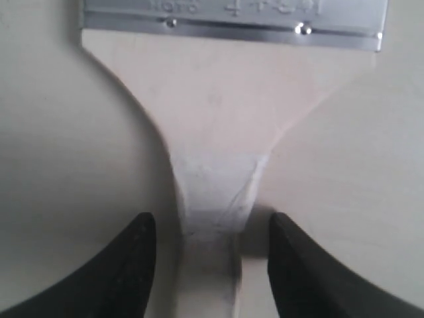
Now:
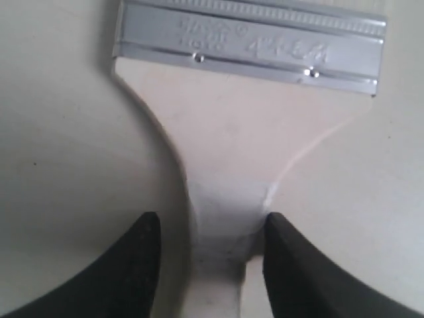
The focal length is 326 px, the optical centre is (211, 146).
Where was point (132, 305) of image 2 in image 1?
on the gripper
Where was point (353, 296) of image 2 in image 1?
on the gripper
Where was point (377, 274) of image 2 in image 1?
[355, 208]
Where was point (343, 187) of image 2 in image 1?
[297, 129]
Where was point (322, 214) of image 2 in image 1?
[282, 162]
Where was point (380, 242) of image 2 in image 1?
[351, 176]
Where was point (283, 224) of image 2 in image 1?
on the gripper
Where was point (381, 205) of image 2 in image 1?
[343, 138]
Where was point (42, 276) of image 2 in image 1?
[39, 276]
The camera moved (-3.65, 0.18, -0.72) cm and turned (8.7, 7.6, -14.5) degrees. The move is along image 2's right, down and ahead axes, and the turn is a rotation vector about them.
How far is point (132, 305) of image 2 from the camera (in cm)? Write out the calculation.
Match in image 1: it moves with the camera, so can't triangulate
Estimated depth ~ 8.4 cm
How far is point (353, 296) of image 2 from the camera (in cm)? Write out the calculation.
Match in image 1: it moves with the camera, so can't triangulate
Estimated depth ~ 7.0 cm
